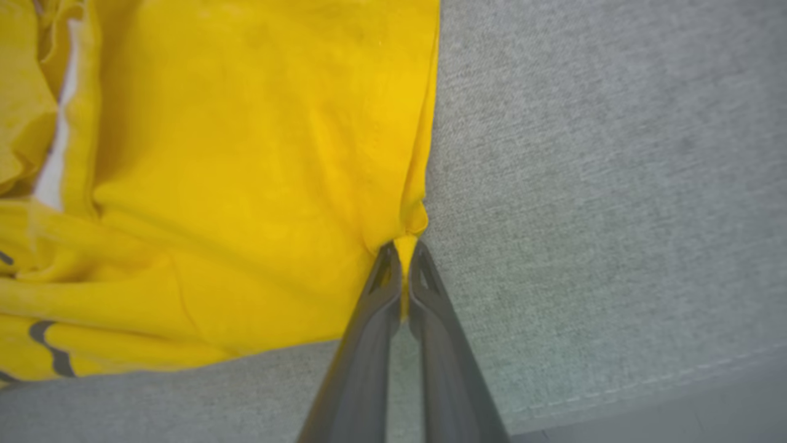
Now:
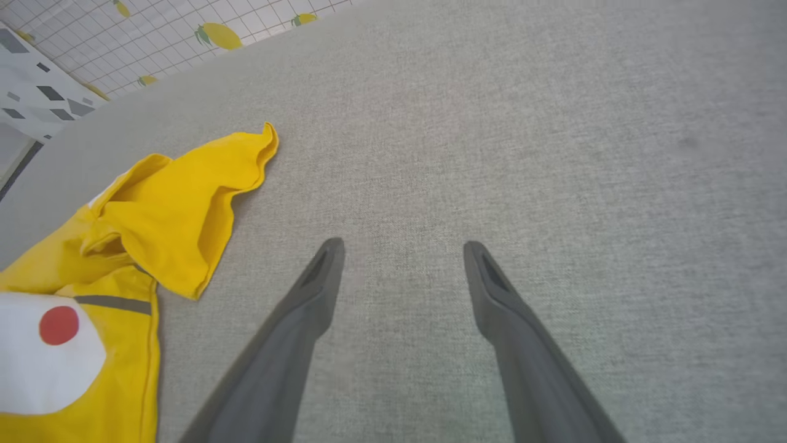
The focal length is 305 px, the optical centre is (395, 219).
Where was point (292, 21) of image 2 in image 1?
out of view
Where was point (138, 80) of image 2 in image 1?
out of view
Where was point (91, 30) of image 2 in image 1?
out of view
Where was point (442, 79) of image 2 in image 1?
out of view
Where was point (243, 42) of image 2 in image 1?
out of view
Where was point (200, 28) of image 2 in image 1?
out of view
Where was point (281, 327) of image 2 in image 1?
on the gripper
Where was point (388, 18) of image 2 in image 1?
out of view
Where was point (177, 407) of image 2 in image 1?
out of view
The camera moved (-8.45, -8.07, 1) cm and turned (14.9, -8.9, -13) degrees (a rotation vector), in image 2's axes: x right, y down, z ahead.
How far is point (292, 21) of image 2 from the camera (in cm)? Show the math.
In image 1: out of view, so can't triangulate
Estimated depth ≈ 75.4 cm
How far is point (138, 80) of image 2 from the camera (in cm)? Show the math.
In image 1: out of view, so can't triangulate
Estimated depth ≈ 91.8 cm
